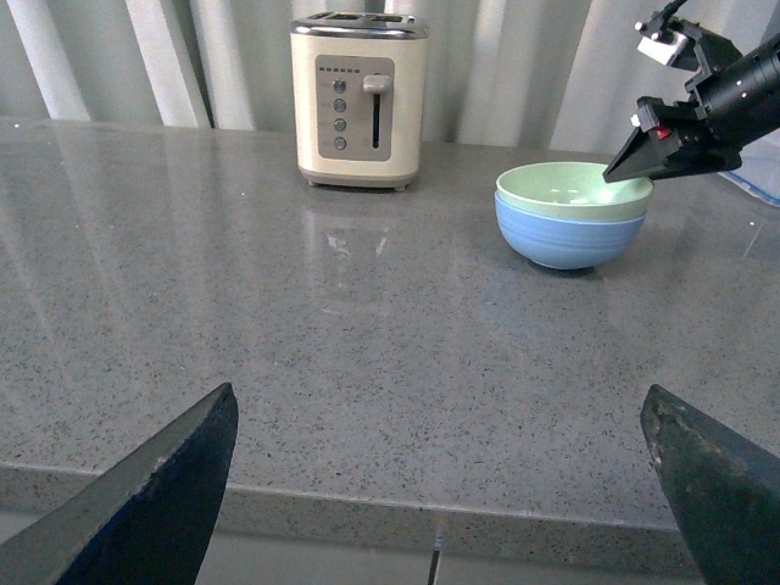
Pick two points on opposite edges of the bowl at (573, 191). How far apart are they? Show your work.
Physical size ≈ 12.6 cm
Edges: (497, 185), (650, 196)
Size in the image = √((650 − 497)² + (196 − 185)²) = 153 px
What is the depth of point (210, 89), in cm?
78.9
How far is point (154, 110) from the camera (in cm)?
83.4
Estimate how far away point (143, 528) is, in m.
0.068
